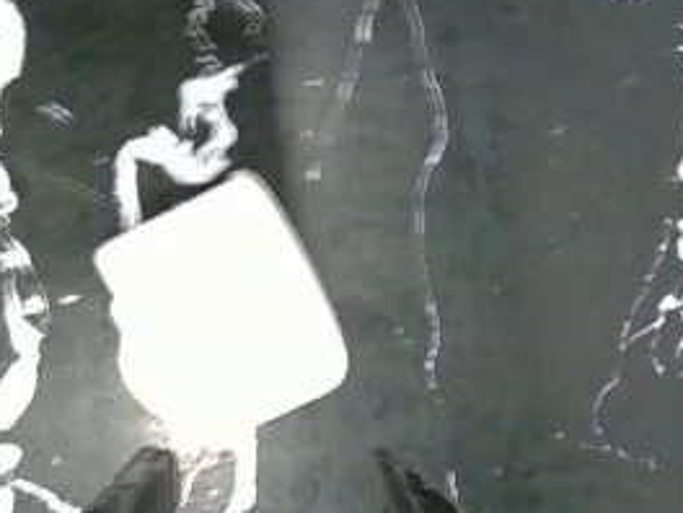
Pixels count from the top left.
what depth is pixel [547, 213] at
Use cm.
22.0
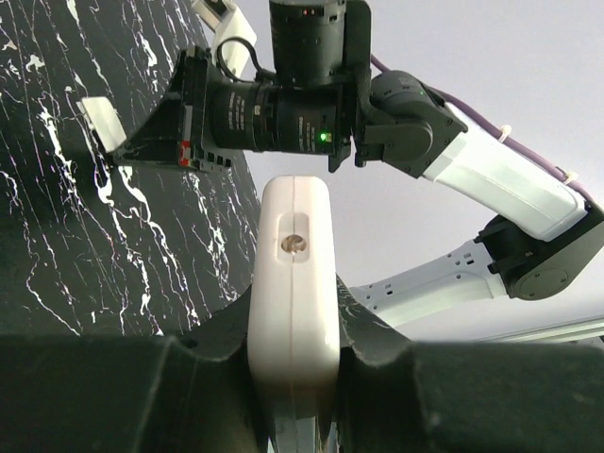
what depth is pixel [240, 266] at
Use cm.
56.8
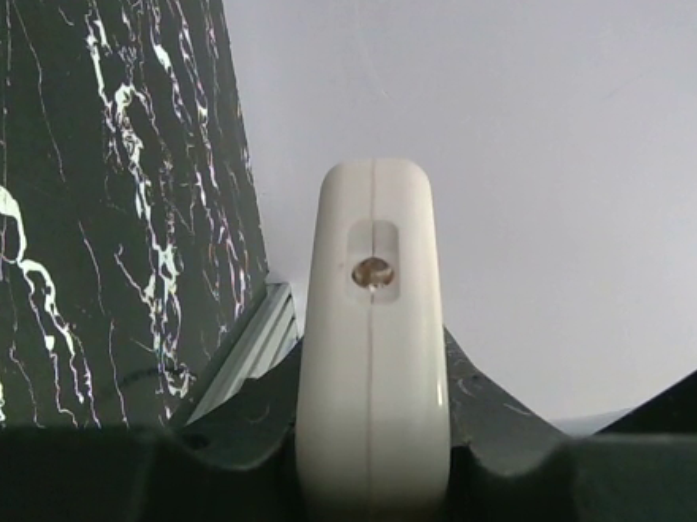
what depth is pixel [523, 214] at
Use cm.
71.4
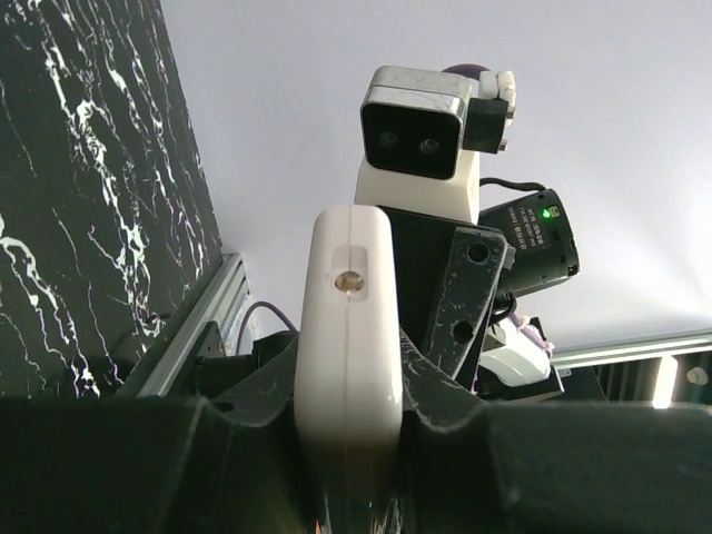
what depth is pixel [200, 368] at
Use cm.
47.5
